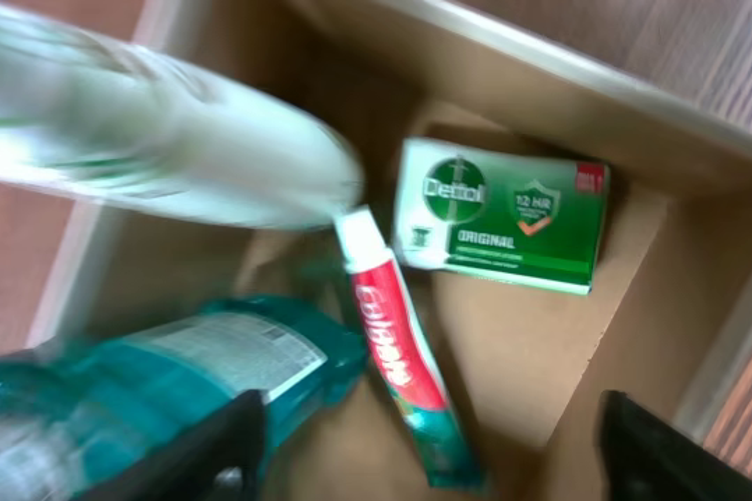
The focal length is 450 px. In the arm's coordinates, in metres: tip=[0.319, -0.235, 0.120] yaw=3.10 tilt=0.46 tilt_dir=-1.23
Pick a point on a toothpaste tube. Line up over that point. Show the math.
Toothpaste tube: pixel (396, 339)
Where the gripper would land: (481, 312)
Gap right in the picture ≈ -0.033 m
Gap up in the picture ≈ -0.007 m
Picture right, in the arm's axes = (cos(yaw), sin(yaw)) = (cos(3.10), sin(3.10)) = (-0.999, 0.042)
Picture up, in the arm's axes = (-sin(yaw), cos(yaw)) = (-0.042, -0.999)
Move = gap right · picture right + gap up · picture up = -0.033 · (-0.999, 0.042) + (-0.007) · (-0.042, -0.999) = (0.033, 0.006) m
Goal = tip + move = (0.319, -0.235) + (0.033, 0.006) = (0.352, -0.229) m
Distance to move = √(0.033² + 0.006²) = 0.034 m
Already lined up (within 0.02 m)? 0.034 ≥ 0.02, so no
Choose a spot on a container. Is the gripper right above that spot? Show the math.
Container: pixel (542, 96)
Where the gripper would land: (481, 312)
Gap right in the picture ≈ 0.024 m
Gap up in the picture ≈ 0.080 m
Picture right, in the arm's axes = (cos(yaw), sin(yaw)) = (cos(3.10), sin(3.10)) = (-0.999, 0.042)
Picture up, in the arm's axes = (-sin(yaw), cos(yaw)) = (-0.042, -0.999)
Move = gap right · picture right + gap up · picture up = 0.024 · (-0.999, 0.042) + 0.080 · (-0.042, -0.999) = (-0.027, -0.079) m
Goal = tip + move = (0.319, -0.235) + (-0.027, -0.079) = (0.292, -0.314) m
Distance to move = √((-0.027)² + (-0.079)²) = 0.083 m
Lined up (within 0.02 m)? 0.083 ≥ 0.02, so no
